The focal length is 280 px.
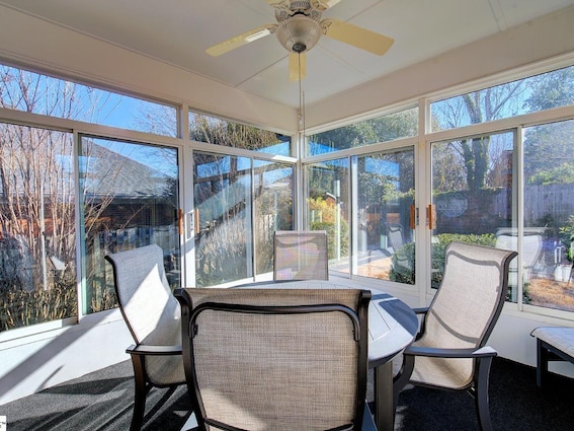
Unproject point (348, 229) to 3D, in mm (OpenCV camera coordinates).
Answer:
(870, 199, 3909)

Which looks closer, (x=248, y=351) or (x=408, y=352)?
(x=248, y=351)

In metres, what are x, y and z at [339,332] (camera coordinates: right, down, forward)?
(0.15, 0.33, 0.79)

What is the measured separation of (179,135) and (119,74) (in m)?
0.75

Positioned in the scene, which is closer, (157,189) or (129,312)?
(129,312)

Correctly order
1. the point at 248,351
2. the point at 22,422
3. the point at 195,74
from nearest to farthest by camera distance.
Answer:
the point at 248,351, the point at 22,422, the point at 195,74

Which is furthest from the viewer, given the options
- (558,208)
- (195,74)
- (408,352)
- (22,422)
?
(195,74)

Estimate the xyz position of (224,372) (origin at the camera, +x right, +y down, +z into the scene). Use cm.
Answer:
(-19, 48, 84)

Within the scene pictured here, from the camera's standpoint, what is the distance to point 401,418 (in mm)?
1832

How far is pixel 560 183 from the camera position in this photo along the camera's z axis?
2.36 m

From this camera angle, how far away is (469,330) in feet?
4.68

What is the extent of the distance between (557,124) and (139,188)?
385 centimetres

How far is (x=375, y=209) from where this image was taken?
3.63m

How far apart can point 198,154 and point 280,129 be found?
1401 millimetres

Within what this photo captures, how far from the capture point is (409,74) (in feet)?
10.3

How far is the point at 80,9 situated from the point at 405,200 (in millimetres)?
3518

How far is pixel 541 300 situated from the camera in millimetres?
2458

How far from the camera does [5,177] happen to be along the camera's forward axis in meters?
2.11

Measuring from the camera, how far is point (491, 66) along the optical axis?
8.55ft

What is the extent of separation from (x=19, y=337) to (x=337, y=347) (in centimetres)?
266

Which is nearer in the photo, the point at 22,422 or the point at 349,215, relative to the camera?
the point at 22,422

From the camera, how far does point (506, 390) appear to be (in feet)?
6.89

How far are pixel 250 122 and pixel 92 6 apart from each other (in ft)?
6.46
